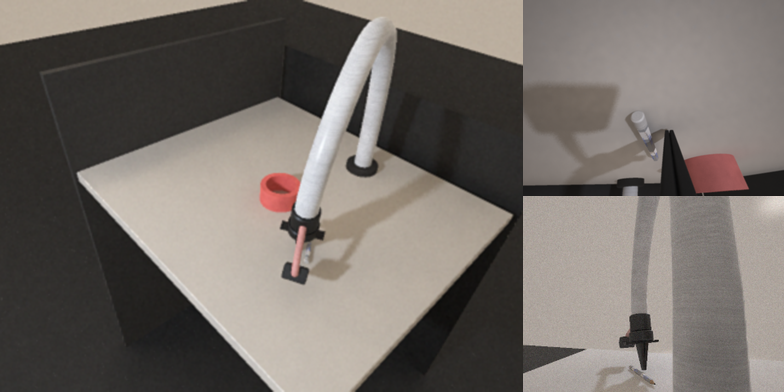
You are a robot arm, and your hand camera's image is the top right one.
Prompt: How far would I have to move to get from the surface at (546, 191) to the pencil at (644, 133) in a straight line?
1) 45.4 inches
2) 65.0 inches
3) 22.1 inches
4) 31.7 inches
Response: 3)

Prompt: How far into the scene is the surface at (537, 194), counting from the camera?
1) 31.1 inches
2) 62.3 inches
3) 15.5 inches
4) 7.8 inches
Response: 3)

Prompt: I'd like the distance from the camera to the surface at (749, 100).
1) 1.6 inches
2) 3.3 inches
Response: 2)

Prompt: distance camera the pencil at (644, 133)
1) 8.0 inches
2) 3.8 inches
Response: 2)

